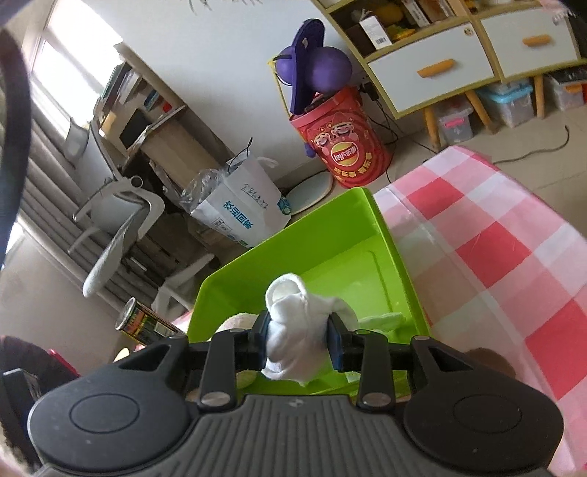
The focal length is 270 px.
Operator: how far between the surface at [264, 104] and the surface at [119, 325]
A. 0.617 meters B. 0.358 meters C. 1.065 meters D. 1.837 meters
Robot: C
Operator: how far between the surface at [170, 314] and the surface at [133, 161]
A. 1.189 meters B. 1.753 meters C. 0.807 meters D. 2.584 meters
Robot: C
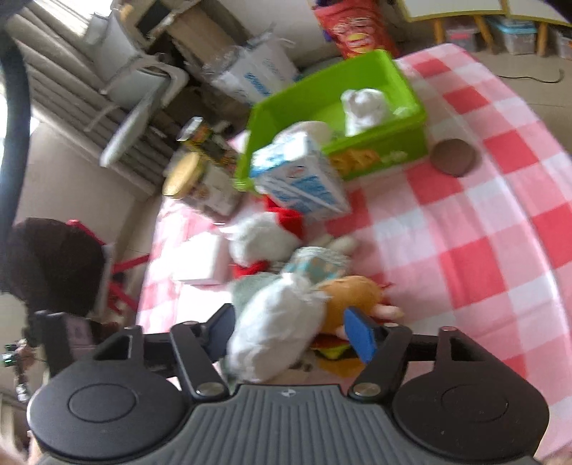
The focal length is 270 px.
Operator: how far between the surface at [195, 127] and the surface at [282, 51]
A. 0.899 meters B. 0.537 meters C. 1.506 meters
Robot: A
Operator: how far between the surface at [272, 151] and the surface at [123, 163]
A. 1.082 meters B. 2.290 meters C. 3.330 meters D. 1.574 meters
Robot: D
